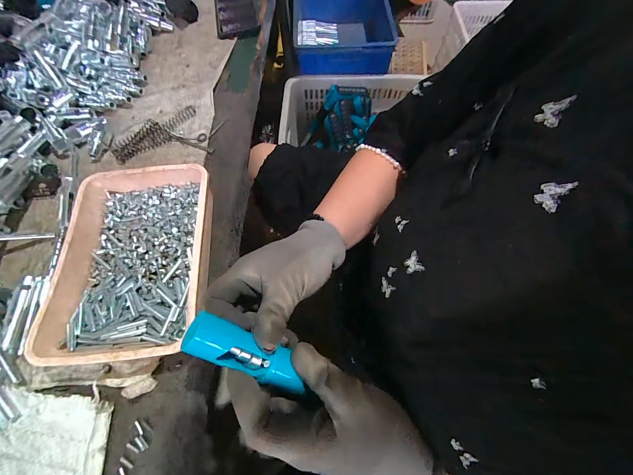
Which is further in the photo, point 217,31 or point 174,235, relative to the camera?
point 217,31

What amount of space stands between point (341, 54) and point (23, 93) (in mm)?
714

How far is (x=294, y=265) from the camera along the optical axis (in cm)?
22.9

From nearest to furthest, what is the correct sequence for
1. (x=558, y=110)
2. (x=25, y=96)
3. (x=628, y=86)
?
(x=628, y=86) → (x=558, y=110) → (x=25, y=96)

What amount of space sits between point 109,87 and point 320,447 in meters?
0.542

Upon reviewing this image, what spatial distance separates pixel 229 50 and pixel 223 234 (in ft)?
1.196

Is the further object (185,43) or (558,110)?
(185,43)

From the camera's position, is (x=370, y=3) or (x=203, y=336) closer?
(x=203, y=336)

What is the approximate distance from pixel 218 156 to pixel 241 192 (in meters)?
0.058

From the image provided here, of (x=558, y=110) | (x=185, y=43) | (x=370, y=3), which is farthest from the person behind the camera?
(x=370, y=3)

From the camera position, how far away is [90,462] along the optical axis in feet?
0.710

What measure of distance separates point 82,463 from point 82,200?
24.2 centimetres

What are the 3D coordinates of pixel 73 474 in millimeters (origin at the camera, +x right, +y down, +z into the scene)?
(-199, 194, 218)

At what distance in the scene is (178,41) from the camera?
476mm

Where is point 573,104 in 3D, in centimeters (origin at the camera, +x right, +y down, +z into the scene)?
(15.3, -7.9, 15.8)

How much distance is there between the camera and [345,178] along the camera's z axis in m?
0.322

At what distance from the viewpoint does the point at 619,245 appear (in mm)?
146

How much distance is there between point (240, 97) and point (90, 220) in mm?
267

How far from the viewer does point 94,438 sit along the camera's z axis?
22.4cm

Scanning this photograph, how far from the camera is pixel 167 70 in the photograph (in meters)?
0.442

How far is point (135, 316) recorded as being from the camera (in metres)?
0.257

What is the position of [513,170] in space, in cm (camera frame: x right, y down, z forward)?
(13.0, -4.4, 17.5)

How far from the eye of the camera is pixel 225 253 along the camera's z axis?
1.015ft
